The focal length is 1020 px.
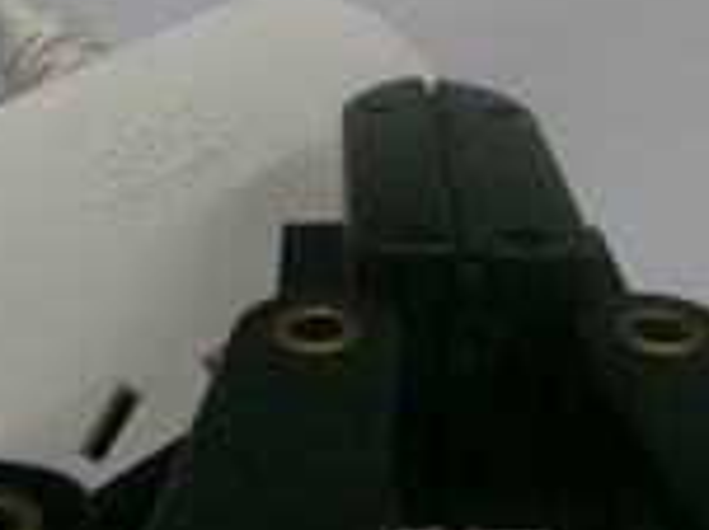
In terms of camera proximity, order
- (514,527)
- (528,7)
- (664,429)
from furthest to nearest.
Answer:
1. (528,7)
2. (514,527)
3. (664,429)

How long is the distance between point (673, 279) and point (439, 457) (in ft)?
0.247

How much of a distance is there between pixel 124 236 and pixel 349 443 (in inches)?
1.99

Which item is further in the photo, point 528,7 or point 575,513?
point 528,7

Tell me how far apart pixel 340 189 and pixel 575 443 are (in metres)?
0.036

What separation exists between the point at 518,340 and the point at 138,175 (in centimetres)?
4.9

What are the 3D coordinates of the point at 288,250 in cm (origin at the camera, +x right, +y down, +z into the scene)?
(-0.6, -0.1, 9.5)

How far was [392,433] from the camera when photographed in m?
0.068

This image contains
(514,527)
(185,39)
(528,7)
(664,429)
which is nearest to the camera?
(664,429)

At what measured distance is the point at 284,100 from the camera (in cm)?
11.9

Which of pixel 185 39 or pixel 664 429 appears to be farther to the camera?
pixel 185 39

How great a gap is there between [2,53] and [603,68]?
0.308ft

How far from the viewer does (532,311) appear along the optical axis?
3.33 inches

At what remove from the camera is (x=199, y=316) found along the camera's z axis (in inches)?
4.14

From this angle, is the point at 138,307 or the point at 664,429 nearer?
the point at 664,429

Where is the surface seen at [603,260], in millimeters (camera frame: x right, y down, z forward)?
(22, 0, 92)

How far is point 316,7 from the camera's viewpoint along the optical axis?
0.416 ft

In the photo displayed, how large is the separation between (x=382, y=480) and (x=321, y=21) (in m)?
0.076

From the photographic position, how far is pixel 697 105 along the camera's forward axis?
16.5 cm

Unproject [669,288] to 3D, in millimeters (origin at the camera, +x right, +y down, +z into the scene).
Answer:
(46, 3, 149)

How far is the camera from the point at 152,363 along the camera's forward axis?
0.103 meters

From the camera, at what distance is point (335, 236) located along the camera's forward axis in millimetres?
94

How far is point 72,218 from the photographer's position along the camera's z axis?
4.31 inches
